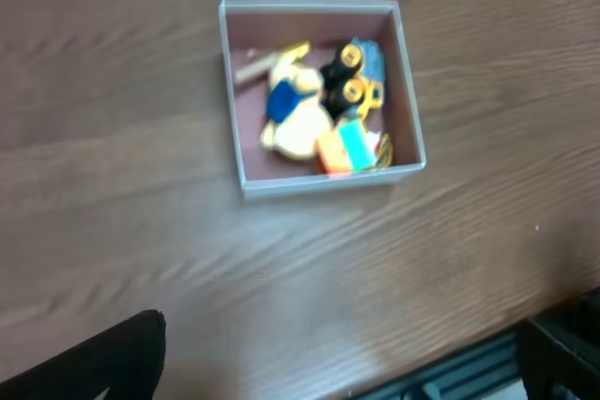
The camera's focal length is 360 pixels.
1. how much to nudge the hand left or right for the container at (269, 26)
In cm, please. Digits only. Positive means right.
-8.4
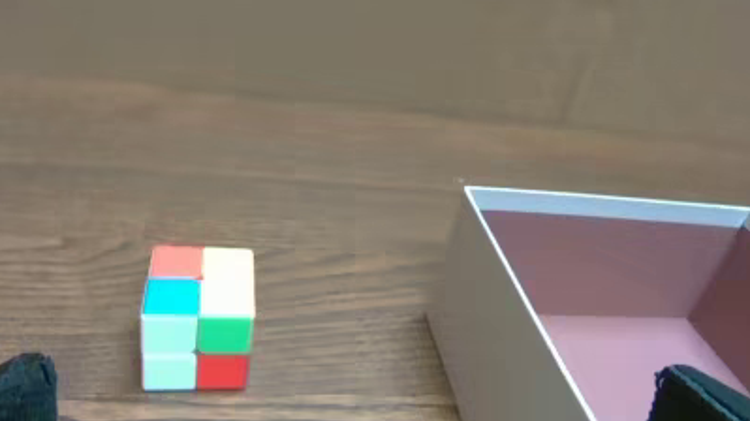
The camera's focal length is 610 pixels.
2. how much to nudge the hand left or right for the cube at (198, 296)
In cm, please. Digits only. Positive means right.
-7.3
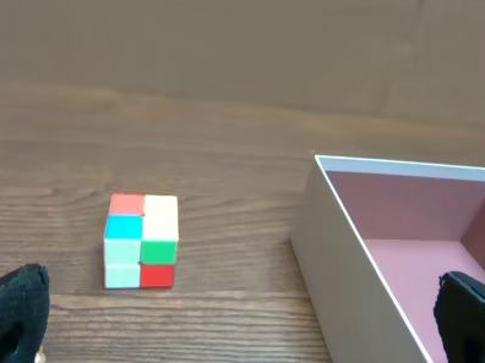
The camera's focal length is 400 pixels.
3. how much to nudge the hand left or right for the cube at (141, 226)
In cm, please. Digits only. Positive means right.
-7.3
